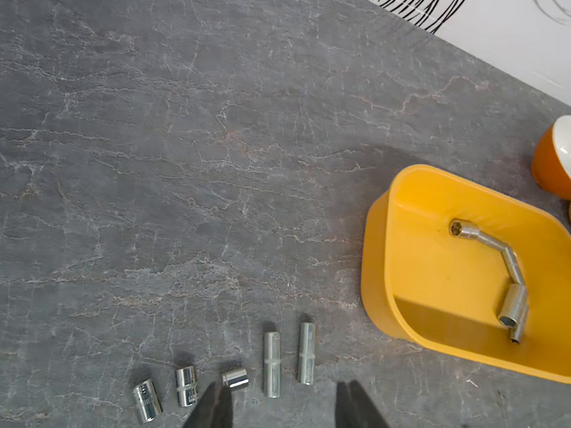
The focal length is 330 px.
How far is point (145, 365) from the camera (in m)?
0.264
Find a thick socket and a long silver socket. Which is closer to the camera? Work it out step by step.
Thick socket: at (144, 394), depth ~ 24.6 cm
Long silver socket: at (273, 345), depth ~ 28.8 cm
Depths: 24.6 < 28.8
Closer to the camera: thick socket
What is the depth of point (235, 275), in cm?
30.8
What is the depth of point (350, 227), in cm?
36.3
